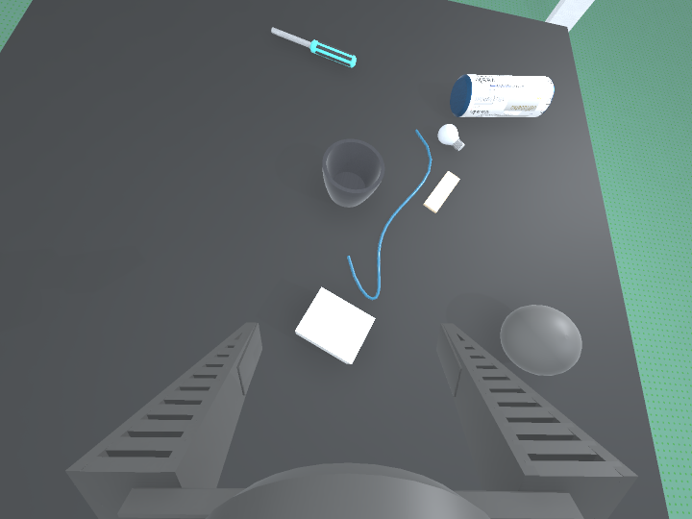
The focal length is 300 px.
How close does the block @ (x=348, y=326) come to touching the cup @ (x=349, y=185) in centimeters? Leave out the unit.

10.5

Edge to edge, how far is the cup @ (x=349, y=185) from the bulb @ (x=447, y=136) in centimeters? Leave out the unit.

12.2

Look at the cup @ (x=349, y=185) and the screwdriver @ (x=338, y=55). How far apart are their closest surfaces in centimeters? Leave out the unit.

17.1

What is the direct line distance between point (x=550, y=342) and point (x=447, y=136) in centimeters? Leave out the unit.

28.0

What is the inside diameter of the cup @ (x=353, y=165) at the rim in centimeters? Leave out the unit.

6.1

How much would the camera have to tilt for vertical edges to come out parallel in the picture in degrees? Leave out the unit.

71

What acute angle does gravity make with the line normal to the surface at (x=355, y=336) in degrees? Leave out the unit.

0

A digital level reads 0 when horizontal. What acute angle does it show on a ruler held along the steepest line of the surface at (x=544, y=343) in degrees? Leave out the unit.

35

